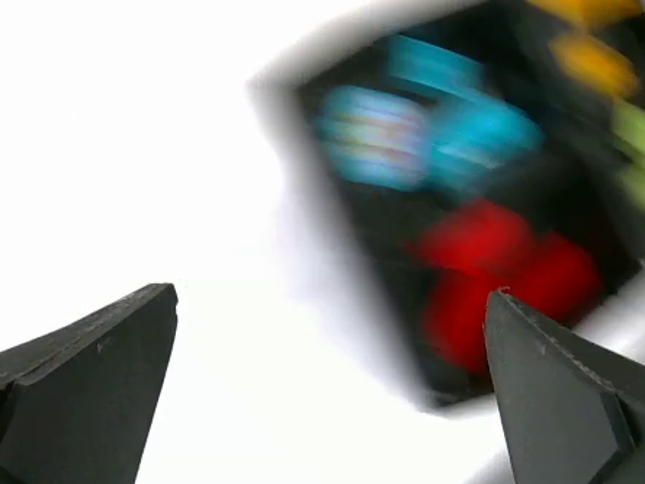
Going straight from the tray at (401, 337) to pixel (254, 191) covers 141 mm.
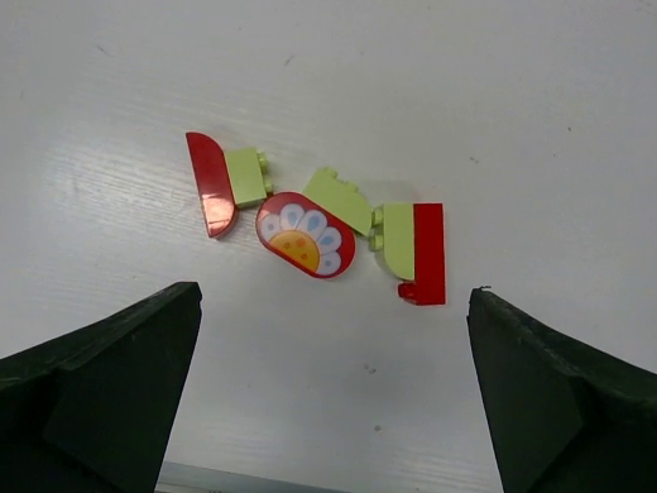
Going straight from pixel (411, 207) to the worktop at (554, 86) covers 152 mm.
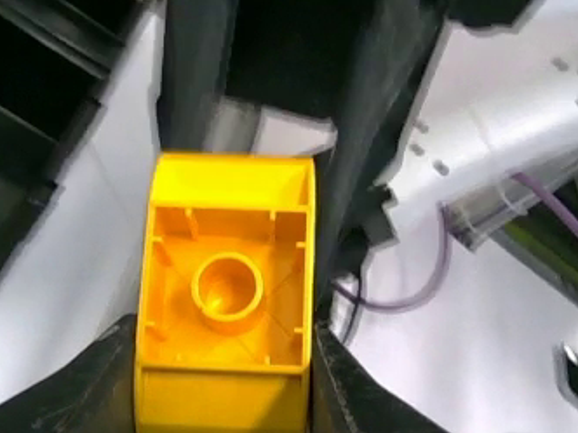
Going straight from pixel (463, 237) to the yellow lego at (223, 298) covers 770 mm.
